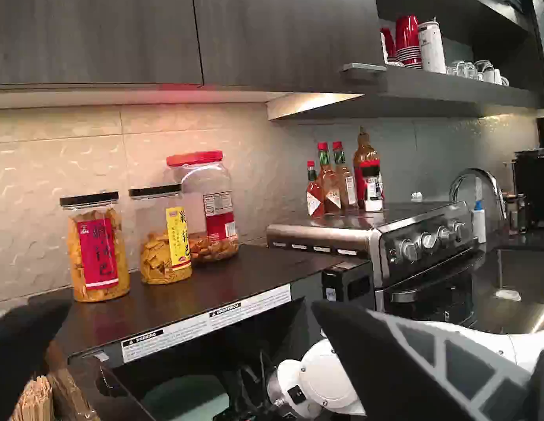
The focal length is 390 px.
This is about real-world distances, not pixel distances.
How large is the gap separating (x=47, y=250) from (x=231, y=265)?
36.7cm

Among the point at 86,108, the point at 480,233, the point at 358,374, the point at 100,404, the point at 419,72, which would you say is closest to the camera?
the point at 358,374

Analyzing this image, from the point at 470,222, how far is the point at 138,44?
0.833m

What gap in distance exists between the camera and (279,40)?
610 millimetres

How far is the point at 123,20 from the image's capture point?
43.3 cm

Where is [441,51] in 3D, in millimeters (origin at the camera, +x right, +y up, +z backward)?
(521, 475, -1173)

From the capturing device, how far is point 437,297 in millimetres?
846

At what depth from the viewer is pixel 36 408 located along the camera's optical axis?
505mm

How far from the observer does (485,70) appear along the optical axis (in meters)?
1.478

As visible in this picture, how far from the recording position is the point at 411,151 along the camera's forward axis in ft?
5.196

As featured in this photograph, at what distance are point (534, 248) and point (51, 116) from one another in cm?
197.1

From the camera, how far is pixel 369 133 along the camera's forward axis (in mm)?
1395

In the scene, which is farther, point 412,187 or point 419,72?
point 412,187

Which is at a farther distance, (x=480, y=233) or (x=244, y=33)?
(x=480, y=233)

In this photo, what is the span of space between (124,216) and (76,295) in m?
0.191

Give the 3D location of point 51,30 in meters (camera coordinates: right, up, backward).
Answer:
(-0.240, 0.205, -0.375)

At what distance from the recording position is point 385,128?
1.459 m

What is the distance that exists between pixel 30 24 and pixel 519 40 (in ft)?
7.120

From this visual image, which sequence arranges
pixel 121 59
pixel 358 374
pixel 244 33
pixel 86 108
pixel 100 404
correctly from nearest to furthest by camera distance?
pixel 358 374 < pixel 100 404 < pixel 121 59 < pixel 244 33 < pixel 86 108

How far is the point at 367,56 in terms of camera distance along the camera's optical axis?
30.31 inches

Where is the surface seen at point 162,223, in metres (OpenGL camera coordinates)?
(-0.189, -0.024, -0.663)

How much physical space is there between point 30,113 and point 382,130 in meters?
1.181

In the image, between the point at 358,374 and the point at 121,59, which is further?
the point at 121,59
